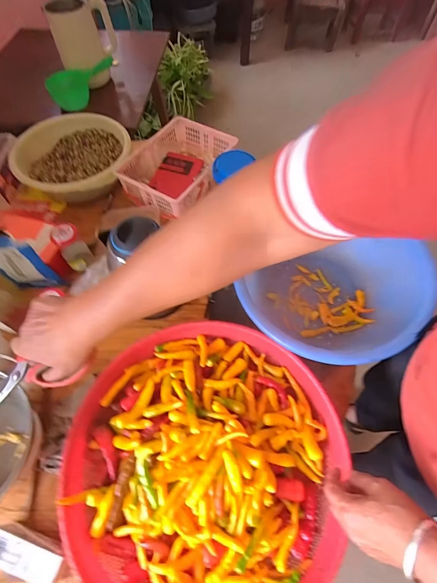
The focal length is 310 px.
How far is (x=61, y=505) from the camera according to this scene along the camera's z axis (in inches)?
18.83

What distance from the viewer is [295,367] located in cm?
60.4

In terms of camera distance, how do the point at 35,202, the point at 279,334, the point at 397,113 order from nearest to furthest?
the point at 397,113, the point at 279,334, the point at 35,202

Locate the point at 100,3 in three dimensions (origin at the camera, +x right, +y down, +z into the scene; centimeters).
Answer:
(-35.1, -86.1, 90.0)

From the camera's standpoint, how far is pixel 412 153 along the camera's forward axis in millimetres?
176

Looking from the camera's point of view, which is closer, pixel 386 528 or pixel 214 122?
pixel 386 528

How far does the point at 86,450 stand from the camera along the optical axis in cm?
55.8

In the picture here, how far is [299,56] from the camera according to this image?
90.83 inches

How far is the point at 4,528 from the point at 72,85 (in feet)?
3.727

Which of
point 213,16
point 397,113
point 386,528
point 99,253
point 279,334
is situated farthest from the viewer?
point 213,16

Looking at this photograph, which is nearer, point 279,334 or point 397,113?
point 397,113

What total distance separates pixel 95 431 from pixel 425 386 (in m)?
0.528

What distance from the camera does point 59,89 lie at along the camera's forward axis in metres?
0.948

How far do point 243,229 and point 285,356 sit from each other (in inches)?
16.31

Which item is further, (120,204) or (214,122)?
(214,122)

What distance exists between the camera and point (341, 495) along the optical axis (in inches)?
15.21

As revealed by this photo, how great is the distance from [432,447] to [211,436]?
11.80 inches

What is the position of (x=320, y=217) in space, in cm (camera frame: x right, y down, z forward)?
(7.3, -5.3, 21.8)

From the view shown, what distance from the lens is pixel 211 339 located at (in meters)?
0.645

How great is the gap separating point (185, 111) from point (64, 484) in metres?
1.896

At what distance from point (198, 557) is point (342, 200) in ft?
1.739

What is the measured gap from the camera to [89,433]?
1.835 ft

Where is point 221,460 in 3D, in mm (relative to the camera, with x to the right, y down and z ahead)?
(4, 263, 489)
